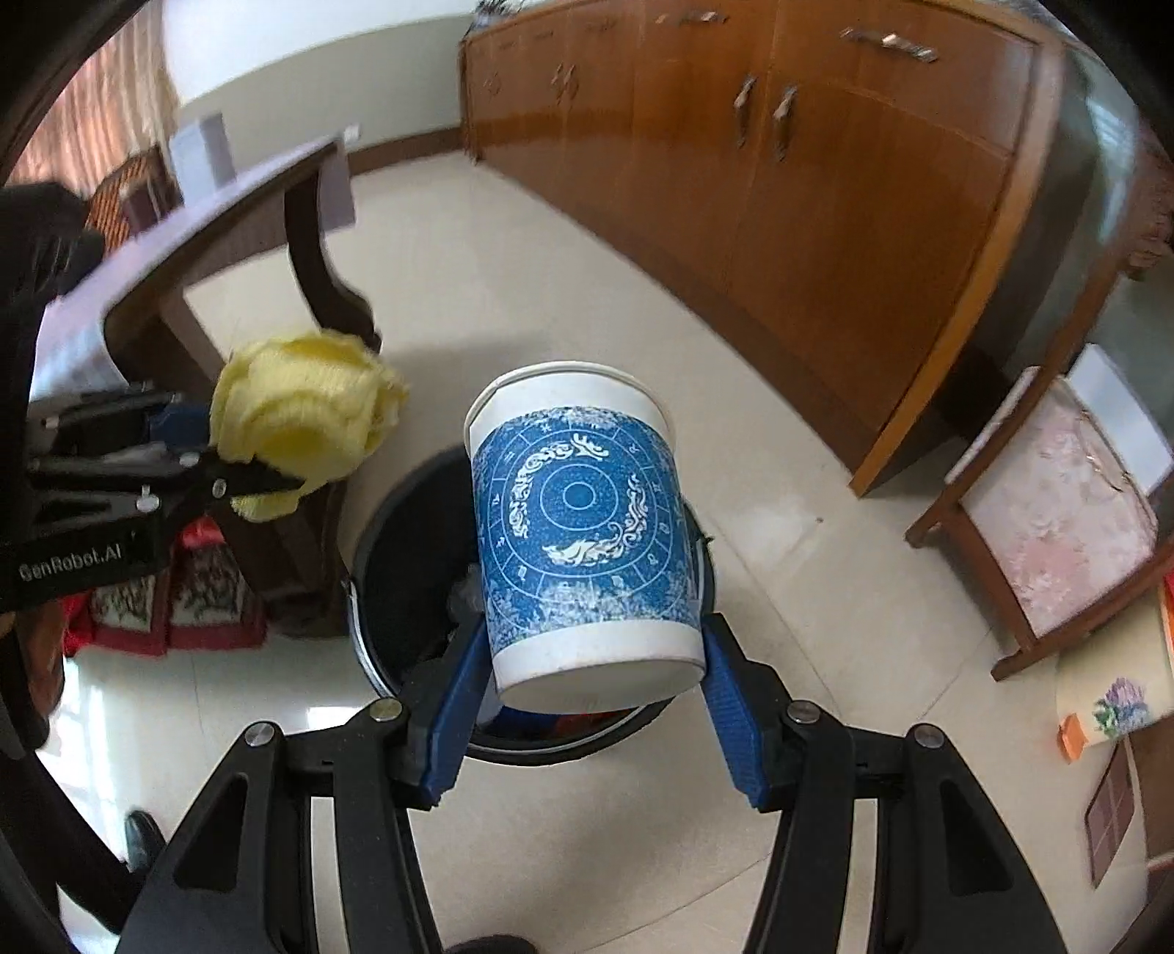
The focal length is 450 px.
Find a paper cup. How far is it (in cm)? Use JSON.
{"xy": [580, 529], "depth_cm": 9.8}
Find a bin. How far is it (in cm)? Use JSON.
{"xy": [397, 558], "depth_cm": 32.0}
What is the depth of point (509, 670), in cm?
9.1
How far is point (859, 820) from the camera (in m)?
0.365
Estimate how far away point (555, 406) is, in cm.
11.5
